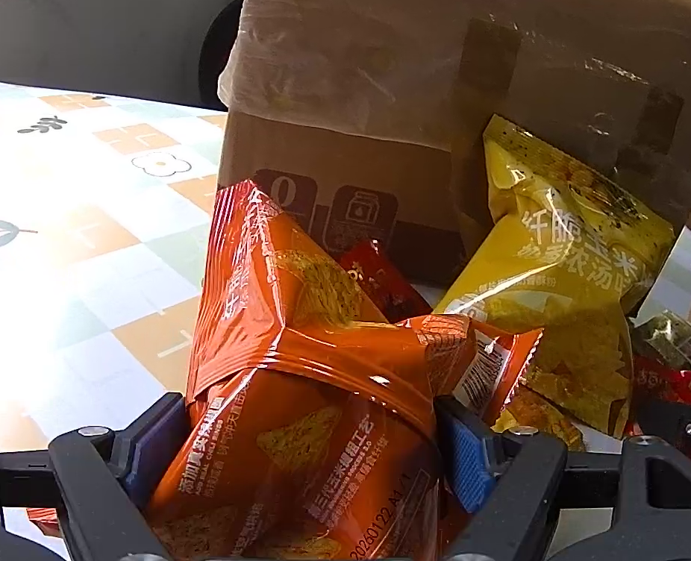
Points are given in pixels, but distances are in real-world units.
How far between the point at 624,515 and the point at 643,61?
0.860ft

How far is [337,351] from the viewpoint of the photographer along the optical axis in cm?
11.5

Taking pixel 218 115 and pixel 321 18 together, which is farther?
pixel 218 115

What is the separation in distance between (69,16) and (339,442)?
1274 millimetres

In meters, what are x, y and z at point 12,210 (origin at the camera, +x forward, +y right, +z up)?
(0.293, -0.201, 0.042)

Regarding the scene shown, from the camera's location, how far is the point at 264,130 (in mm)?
273

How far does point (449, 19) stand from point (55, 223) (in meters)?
0.243

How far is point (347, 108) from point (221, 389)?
0.189m

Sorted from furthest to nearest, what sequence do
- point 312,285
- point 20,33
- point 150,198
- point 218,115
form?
1. point 20,33
2. point 218,115
3. point 150,198
4. point 312,285

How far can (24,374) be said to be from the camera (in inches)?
7.98

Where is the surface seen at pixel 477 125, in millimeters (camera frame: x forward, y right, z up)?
(269, 67, 77)

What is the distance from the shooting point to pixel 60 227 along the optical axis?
11.47 inches

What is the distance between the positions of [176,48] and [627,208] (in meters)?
1.390

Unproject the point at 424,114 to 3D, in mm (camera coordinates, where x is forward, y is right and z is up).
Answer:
(266, 40, 82)

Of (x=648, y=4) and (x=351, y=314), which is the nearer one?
(x=351, y=314)

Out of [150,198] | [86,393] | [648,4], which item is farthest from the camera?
[150,198]

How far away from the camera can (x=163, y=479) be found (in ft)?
0.336

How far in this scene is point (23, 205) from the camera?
0.983 ft

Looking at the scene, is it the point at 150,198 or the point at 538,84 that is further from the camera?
the point at 150,198

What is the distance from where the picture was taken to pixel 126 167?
0.368 meters

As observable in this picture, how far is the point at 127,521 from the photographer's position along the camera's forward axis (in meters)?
0.068

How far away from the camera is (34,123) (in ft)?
1.308

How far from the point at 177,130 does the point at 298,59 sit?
22.7 centimetres
